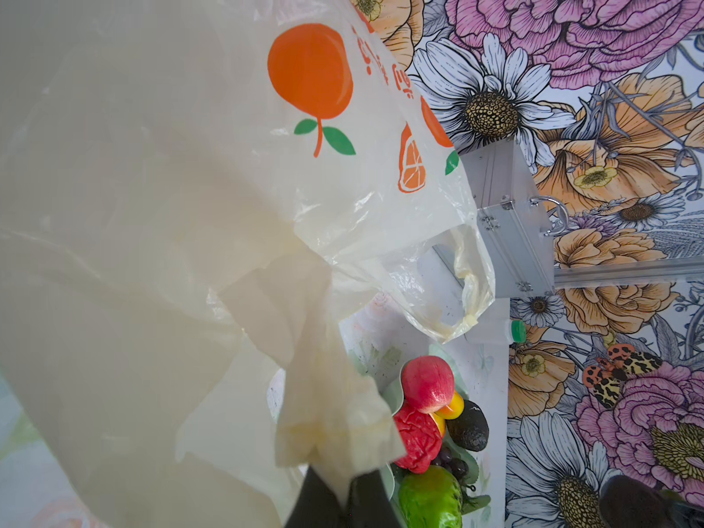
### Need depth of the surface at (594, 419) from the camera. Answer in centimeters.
Roughly 72.4 cm

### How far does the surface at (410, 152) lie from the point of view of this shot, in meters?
Roughly 0.177 m

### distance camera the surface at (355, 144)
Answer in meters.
Roughly 0.161 m

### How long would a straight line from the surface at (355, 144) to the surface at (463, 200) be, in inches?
Roughly 3.8 in

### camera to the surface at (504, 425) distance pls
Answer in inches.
Roughly 29.5 in

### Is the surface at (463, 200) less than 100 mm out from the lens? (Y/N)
N

